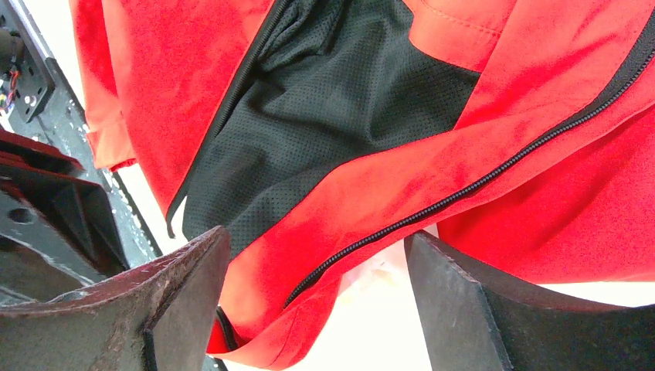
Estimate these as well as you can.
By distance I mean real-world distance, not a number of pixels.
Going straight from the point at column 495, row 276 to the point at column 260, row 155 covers 6.9 inches.
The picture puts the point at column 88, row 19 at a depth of 12.7 inches.
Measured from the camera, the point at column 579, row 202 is 6.5 inches away.
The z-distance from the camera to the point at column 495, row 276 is 3.5 inches.
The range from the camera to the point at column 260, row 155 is 9.1 inches.
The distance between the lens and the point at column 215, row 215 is 8.1 inches.
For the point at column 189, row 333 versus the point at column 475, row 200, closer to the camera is the point at column 189, row 333.
